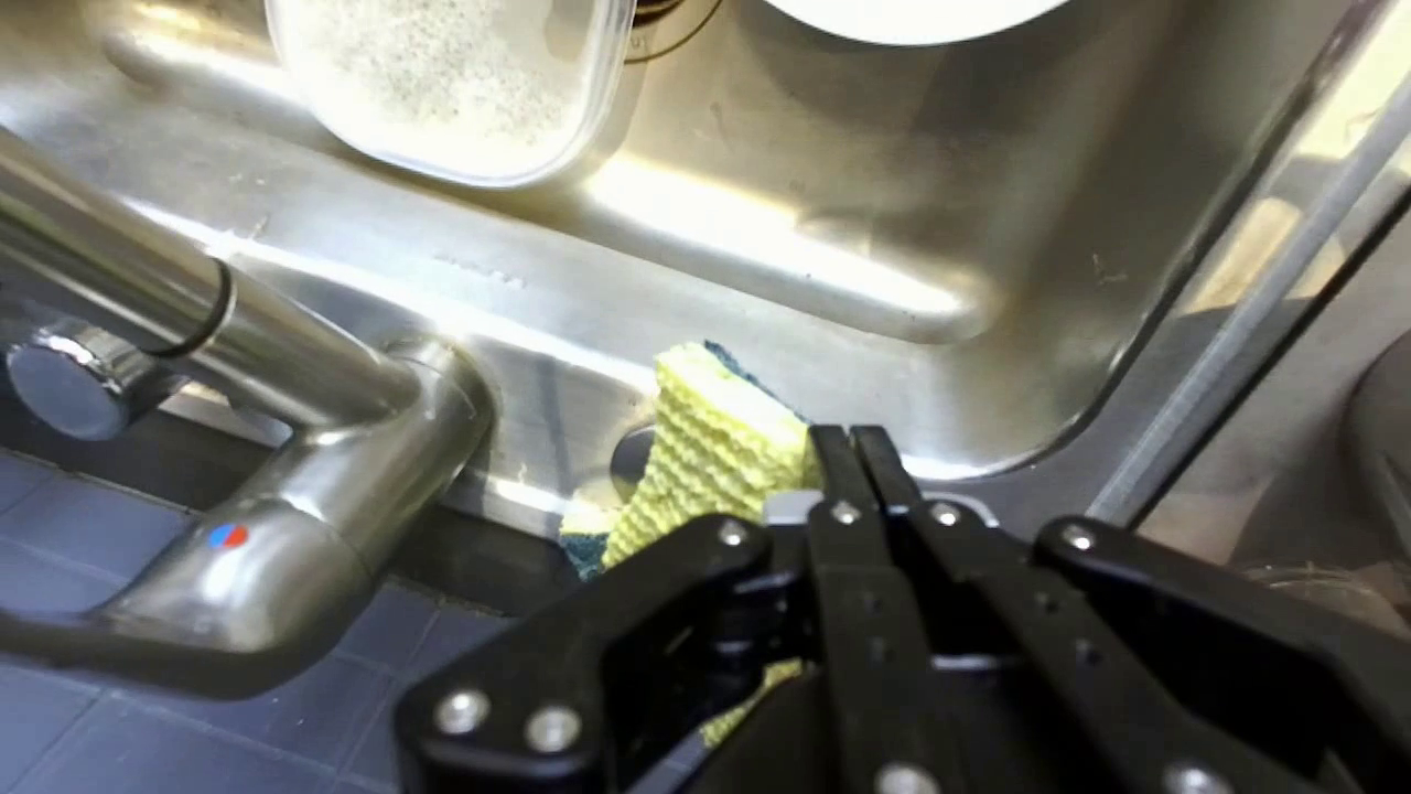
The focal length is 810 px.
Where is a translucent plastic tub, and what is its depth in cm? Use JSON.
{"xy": [452, 89], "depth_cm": 34.6}
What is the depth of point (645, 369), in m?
0.316
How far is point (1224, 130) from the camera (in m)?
0.251
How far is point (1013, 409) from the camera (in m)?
0.318
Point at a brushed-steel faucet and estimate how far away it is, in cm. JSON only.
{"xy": [319, 529], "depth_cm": 23.8}
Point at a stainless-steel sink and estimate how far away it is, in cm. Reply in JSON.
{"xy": [903, 197], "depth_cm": 38.0}
